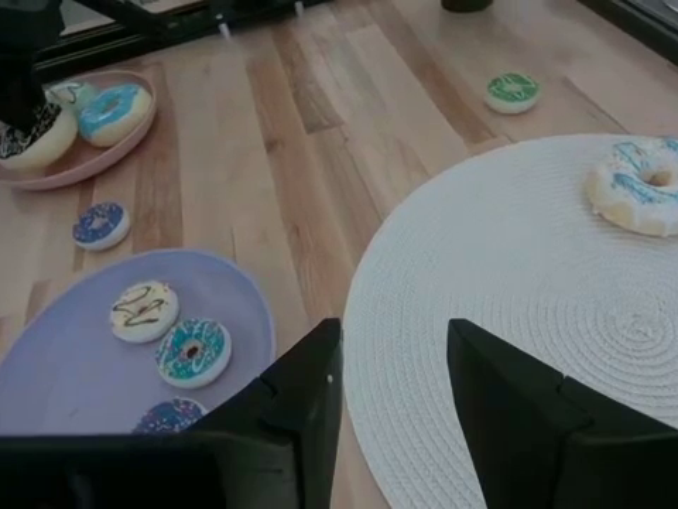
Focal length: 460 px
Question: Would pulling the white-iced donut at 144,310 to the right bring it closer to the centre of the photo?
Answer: yes

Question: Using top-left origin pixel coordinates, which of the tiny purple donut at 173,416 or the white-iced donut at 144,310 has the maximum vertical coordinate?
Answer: the tiny purple donut

